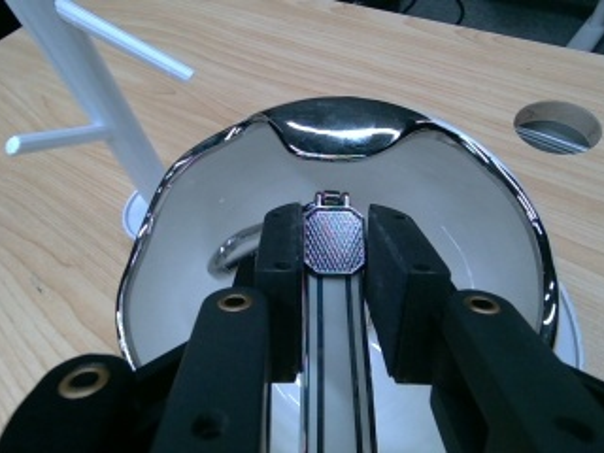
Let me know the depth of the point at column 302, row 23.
37.5 cm
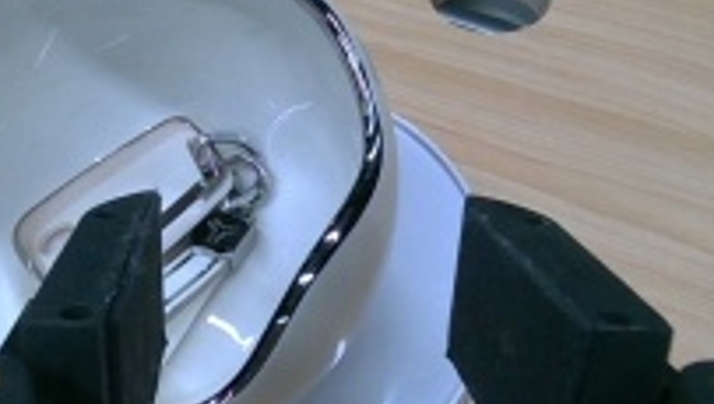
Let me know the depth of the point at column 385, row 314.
22.5 cm
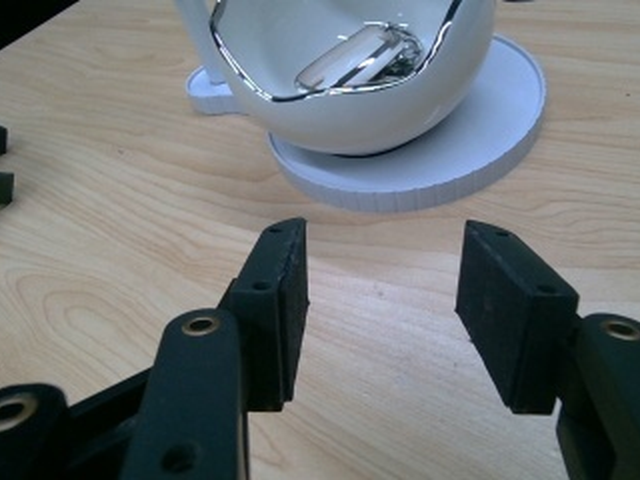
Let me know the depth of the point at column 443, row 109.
19.6 cm
